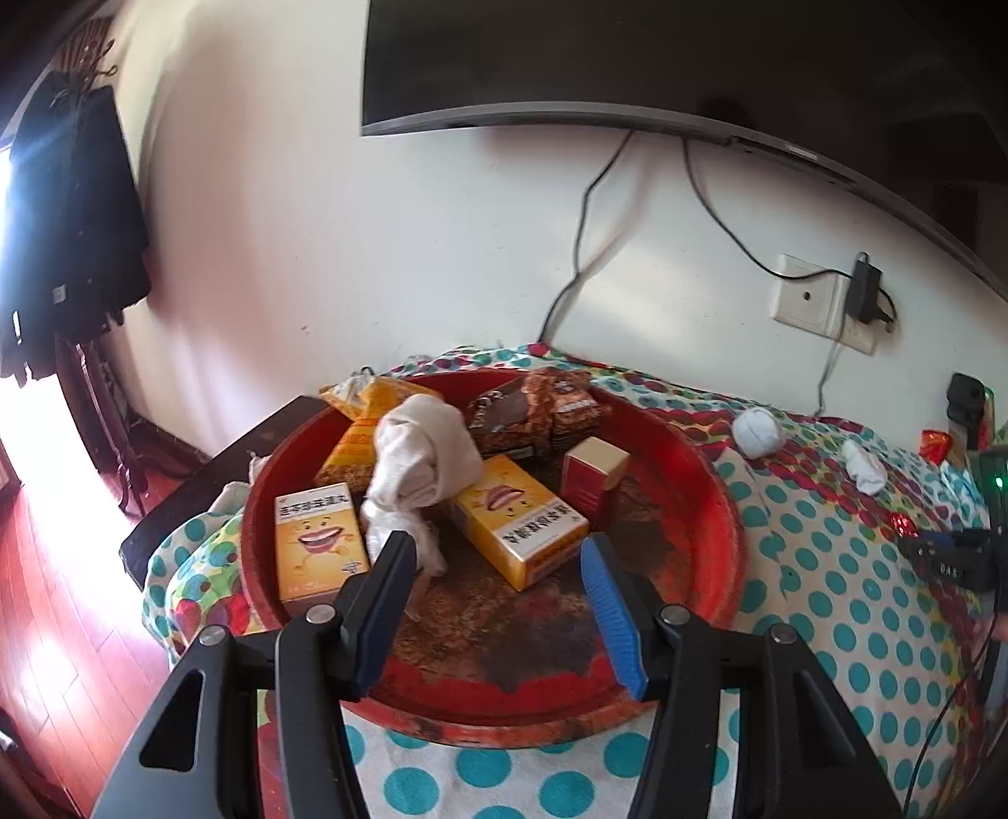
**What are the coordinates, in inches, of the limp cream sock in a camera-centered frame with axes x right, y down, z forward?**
(-1.5, 0.7, 7.6)

